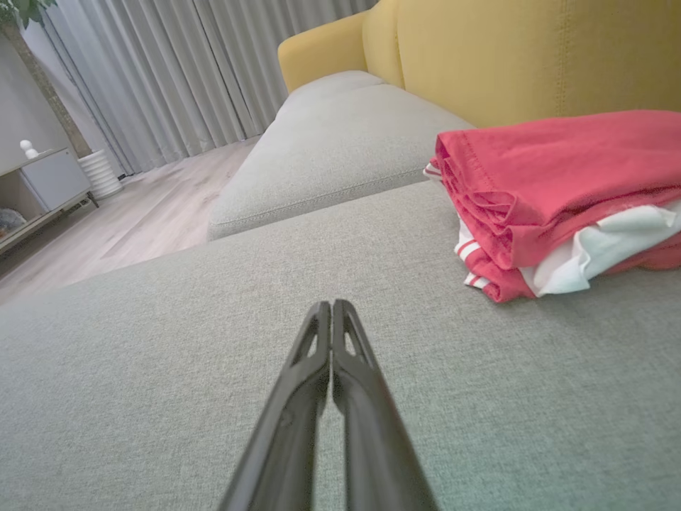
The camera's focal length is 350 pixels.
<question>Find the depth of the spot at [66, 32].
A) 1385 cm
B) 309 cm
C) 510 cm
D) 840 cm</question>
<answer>B)</answer>
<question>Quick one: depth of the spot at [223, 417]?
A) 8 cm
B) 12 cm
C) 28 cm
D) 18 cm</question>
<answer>D)</answer>
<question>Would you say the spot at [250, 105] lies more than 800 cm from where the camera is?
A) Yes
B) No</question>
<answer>B)</answer>
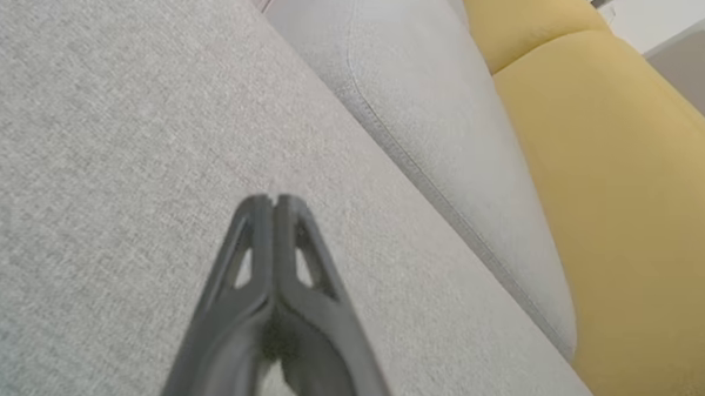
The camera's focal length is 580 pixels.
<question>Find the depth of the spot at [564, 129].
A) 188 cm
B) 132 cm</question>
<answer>B)</answer>
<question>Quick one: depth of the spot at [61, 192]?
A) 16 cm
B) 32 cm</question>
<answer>A)</answer>
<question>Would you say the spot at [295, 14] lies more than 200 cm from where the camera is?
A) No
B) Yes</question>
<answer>A)</answer>
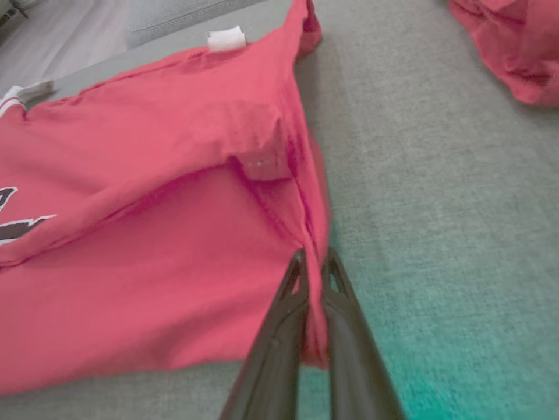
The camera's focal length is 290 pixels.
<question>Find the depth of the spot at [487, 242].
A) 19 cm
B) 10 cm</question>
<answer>B)</answer>
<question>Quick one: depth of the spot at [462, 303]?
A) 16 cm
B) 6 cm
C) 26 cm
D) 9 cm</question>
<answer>D)</answer>
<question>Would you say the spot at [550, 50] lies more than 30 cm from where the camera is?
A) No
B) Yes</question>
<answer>A)</answer>
